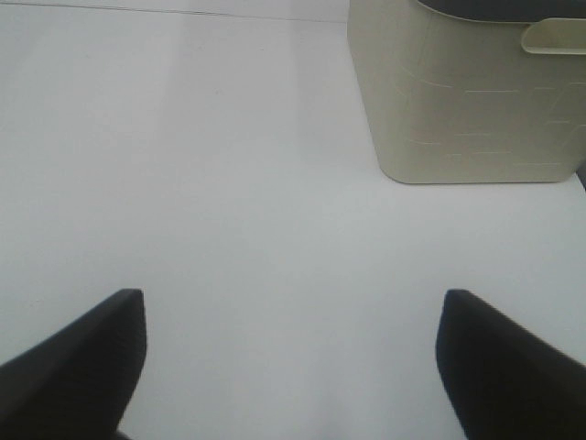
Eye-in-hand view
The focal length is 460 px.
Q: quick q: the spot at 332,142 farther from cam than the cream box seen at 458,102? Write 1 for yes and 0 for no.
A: 1
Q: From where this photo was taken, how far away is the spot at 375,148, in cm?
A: about 51.6cm
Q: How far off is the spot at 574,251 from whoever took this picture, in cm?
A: about 45.0cm
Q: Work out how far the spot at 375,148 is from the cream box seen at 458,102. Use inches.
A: about 5.2in
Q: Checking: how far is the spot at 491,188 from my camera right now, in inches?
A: about 19.4in
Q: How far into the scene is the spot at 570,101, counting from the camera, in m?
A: about 0.405m
